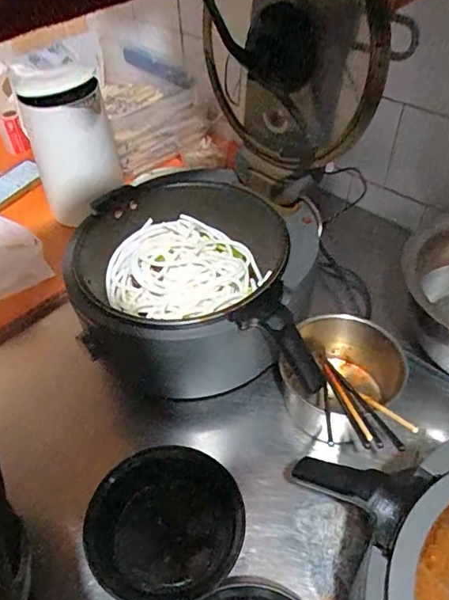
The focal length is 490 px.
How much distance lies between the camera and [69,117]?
0.813m

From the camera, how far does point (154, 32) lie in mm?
1105

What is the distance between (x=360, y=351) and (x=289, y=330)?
0.185 m

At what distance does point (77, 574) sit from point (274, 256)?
0.465 metres

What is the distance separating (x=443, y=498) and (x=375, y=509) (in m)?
0.058

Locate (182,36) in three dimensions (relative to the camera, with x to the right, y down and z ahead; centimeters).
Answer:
(-8.8, -54.4, 104.9)

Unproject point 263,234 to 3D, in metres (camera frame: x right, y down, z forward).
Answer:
(0.055, -0.092, 0.710)

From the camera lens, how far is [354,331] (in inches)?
26.70

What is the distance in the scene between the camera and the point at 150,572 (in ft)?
1.748

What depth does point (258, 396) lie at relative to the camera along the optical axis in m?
0.696

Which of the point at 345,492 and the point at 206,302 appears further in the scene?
the point at 206,302

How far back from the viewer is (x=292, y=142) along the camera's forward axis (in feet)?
2.095

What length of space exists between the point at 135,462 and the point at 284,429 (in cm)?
20.2

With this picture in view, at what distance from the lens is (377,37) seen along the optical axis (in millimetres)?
523

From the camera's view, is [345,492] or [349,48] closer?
[345,492]

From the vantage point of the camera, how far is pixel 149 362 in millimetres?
591

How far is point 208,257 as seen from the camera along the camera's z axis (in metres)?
0.702

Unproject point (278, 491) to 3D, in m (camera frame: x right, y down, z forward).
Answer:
(0.065, 0.231, 0.590)

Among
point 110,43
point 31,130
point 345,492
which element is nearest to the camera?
point 345,492

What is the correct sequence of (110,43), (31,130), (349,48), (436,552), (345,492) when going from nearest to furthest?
1. (436,552)
2. (345,492)
3. (349,48)
4. (31,130)
5. (110,43)

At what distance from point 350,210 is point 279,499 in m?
0.573

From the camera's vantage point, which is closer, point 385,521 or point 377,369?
point 385,521

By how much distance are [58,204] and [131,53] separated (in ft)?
1.577
